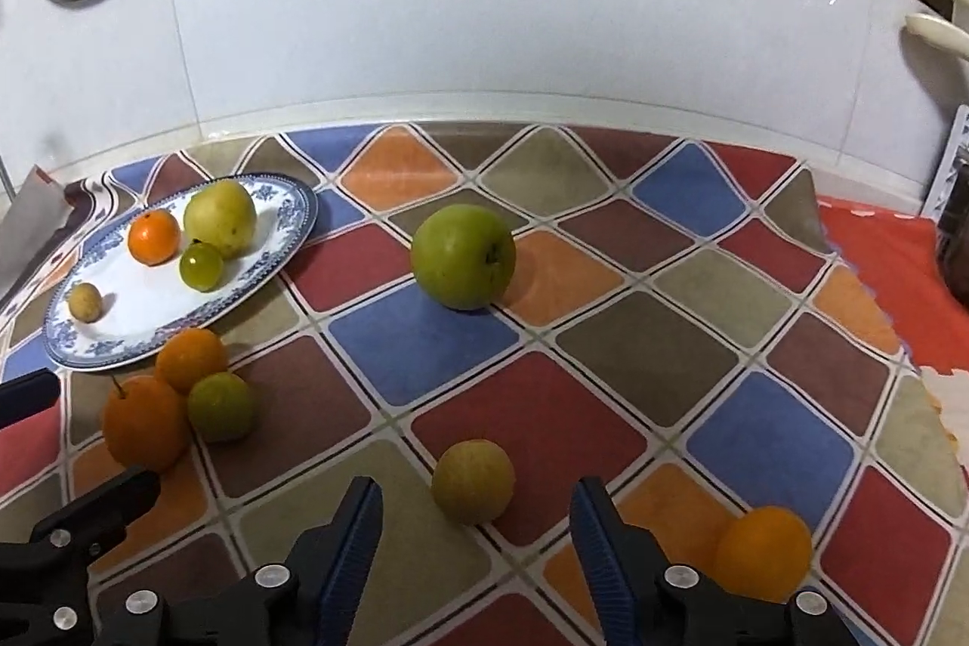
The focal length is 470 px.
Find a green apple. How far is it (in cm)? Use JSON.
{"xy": [462, 251], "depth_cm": 19.8}
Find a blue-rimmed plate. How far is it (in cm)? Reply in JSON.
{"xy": [148, 303], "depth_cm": 23.8}
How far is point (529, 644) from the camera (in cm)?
12.2
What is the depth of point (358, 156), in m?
0.320
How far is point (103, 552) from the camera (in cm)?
9.9
